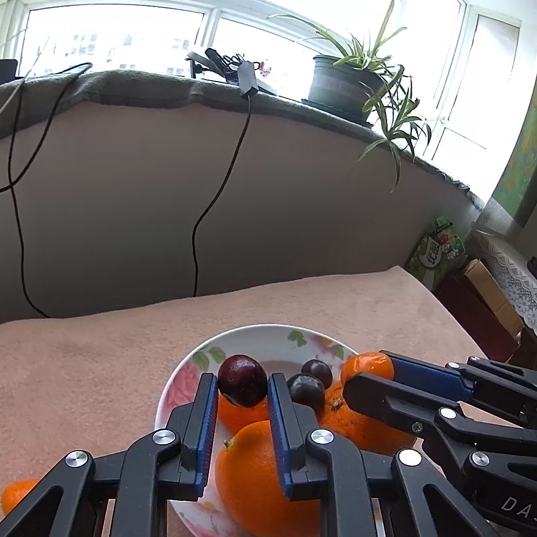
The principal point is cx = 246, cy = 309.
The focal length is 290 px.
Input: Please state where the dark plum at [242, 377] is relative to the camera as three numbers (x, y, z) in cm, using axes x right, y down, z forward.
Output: [0.0, 2.9, 11.6]
